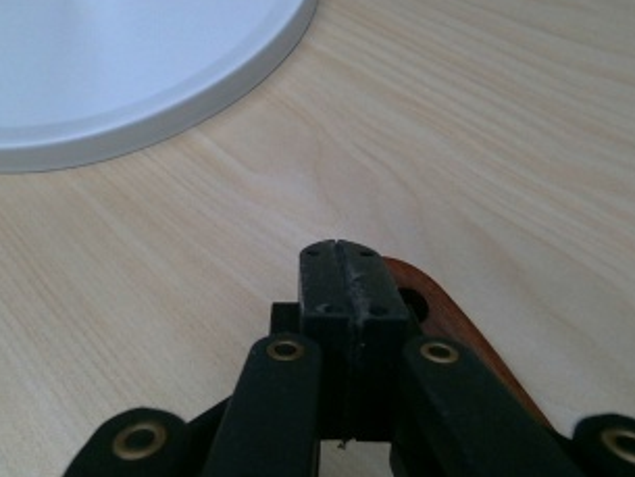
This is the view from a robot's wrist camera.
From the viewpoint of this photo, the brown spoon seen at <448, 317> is 9.4 centimetres away.
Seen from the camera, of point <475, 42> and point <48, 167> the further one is point <475, 42>.
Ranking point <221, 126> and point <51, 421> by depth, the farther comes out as point <221, 126>.
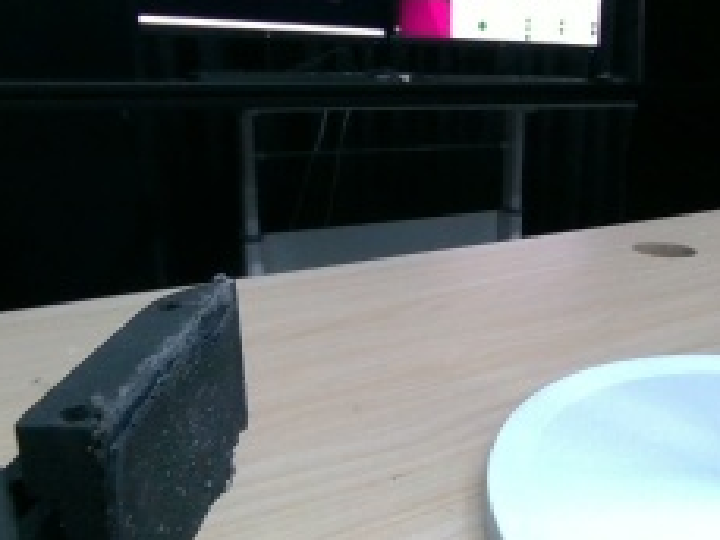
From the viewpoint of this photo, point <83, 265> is 125.5 centimetres away.
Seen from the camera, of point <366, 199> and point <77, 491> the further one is point <366, 199>.
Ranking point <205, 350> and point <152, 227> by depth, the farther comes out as point <152, 227>.
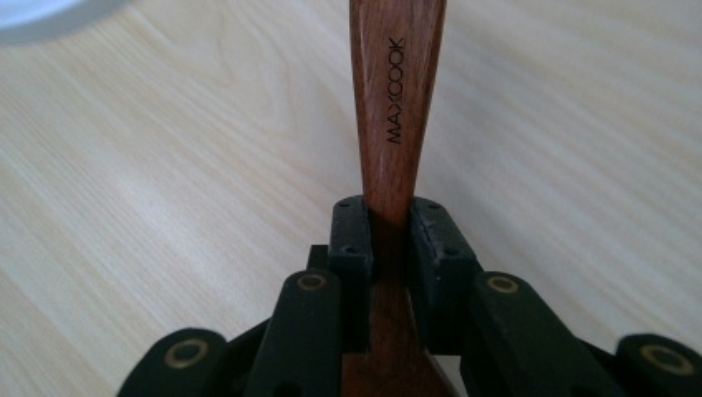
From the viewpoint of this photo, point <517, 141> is 14.5 centimetres away.
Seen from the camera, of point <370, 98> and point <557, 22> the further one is point <557, 22>.
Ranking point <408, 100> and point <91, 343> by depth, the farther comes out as point <91, 343>.
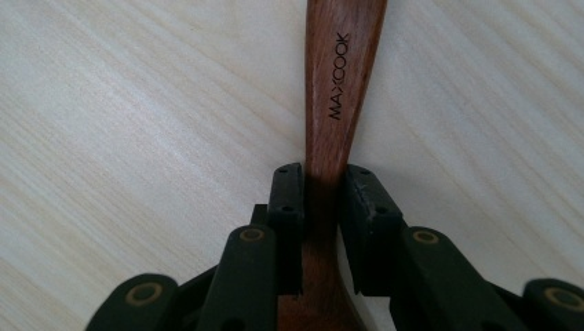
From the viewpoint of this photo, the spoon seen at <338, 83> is 7.9 centimetres away.
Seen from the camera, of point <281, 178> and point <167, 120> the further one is point <167, 120>.
